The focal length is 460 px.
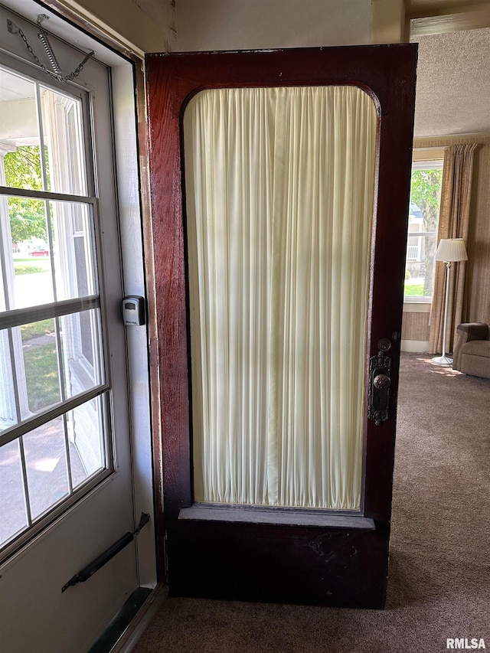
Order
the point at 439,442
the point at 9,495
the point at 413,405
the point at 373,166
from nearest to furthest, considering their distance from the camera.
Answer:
the point at 9,495 → the point at 373,166 → the point at 439,442 → the point at 413,405

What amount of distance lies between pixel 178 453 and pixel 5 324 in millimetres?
805

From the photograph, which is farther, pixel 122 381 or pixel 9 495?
pixel 122 381

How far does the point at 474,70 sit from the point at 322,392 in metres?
2.84

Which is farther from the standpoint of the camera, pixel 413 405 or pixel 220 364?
pixel 413 405

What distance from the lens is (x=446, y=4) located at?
1511 mm

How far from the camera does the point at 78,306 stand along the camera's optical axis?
1.43 m

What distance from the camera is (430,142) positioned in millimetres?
5215

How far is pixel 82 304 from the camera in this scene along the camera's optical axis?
145cm

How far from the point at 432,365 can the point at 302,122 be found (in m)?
4.18

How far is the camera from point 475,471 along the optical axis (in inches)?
109

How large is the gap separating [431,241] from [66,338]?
5.24 metres

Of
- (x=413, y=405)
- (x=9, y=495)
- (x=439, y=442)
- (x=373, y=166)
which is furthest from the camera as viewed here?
(x=413, y=405)

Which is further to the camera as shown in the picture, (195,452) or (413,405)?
(413,405)

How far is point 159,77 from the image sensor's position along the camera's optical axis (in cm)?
145

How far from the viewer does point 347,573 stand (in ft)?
5.52

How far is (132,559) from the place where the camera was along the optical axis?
175 centimetres

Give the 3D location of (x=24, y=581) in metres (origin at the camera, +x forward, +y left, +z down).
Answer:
(1.22, 0.59, 0.68)

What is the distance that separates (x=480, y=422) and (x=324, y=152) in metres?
2.85

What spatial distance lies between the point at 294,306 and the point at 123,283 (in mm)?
610

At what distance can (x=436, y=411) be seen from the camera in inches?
146

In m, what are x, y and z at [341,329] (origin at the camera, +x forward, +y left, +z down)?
(1.59, -0.33, 0.01)

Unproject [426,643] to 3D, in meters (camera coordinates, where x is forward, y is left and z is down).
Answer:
(1.58, -0.63, 1.10)
